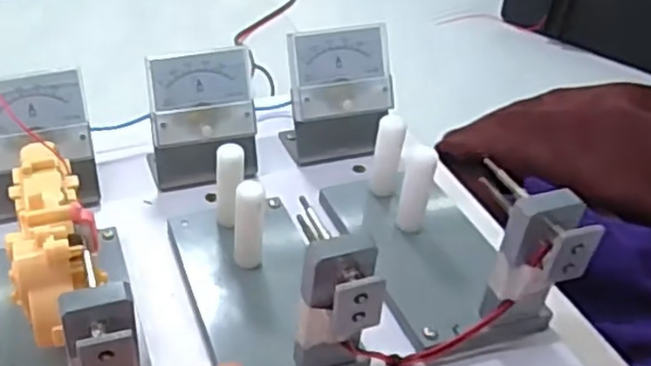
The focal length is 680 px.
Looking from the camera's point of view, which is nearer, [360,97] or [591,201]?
[360,97]

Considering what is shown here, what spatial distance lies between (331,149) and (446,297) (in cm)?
12.8

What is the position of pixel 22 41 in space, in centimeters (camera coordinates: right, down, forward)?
(-32.4, -15.2, 67.4)

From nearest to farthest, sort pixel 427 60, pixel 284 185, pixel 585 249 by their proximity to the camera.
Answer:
pixel 585 249 < pixel 284 185 < pixel 427 60

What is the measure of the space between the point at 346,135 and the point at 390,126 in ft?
0.200

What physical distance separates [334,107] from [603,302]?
0.668 feet

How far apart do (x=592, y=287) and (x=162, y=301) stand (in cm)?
27.5

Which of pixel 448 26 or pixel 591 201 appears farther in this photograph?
pixel 448 26

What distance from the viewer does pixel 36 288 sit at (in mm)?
258

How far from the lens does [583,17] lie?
73.7cm

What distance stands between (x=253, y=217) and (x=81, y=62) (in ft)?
1.389

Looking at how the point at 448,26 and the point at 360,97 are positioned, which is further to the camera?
the point at 448,26

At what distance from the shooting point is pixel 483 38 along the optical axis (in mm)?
764

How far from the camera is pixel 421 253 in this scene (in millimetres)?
398

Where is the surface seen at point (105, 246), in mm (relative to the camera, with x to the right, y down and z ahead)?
(-122, 36, 363)

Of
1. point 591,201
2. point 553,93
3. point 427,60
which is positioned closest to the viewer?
point 591,201

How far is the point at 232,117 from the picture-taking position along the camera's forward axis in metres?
0.413

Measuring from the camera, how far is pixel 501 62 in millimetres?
727

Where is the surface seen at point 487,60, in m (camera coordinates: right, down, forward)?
(0.156, -0.124, 0.729)

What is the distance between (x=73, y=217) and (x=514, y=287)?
20.1 centimetres

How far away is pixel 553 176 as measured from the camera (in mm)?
509

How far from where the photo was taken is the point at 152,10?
764 millimetres

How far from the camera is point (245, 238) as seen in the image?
0.351m
